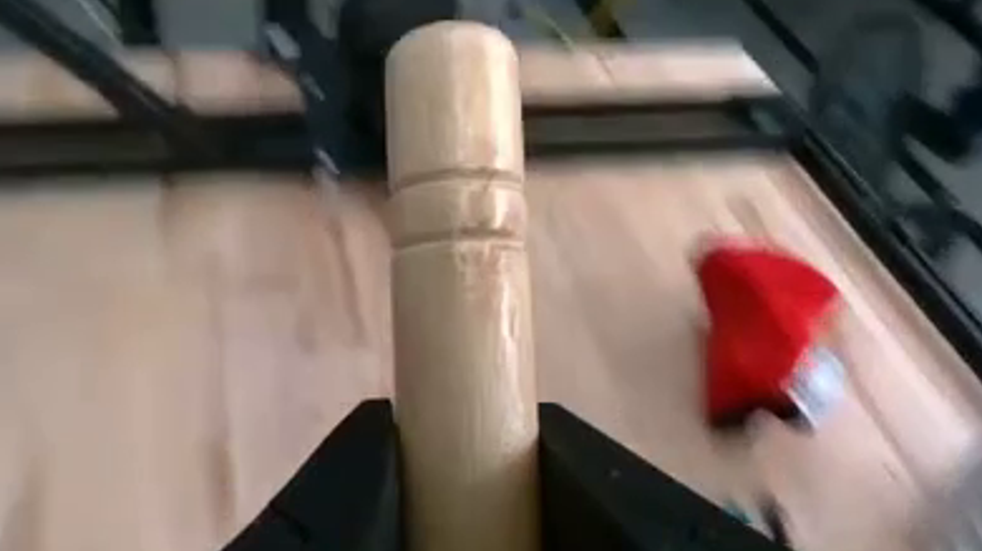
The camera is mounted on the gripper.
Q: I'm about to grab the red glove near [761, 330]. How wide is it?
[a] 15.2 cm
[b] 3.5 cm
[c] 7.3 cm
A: [c] 7.3 cm
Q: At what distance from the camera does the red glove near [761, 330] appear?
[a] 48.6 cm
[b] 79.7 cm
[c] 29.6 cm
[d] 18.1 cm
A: [a] 48.6 cm
